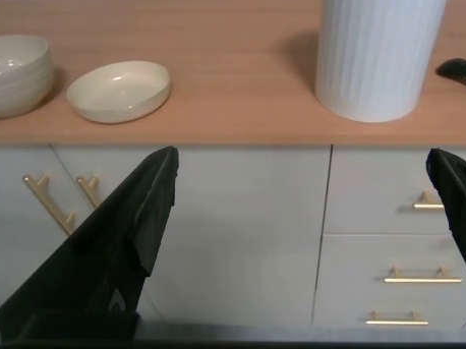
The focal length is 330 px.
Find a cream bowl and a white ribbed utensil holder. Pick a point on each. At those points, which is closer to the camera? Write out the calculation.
Cream bowl: pixel (1, 74), depth: about 36.3 cm
White ribbed utensil holder: pixel (381, 45), depth: about 32.9 cm
Compare the depths: 32.9 < 36.3
Answer: white ribbed utensil holder
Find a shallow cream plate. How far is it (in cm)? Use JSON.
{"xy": [119, 90], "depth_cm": 43.6}
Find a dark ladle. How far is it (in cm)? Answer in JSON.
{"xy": [462, 71], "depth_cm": 45.9}
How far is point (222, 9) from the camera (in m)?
0.664
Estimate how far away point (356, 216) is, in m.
0.516
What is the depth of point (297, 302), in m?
0.772
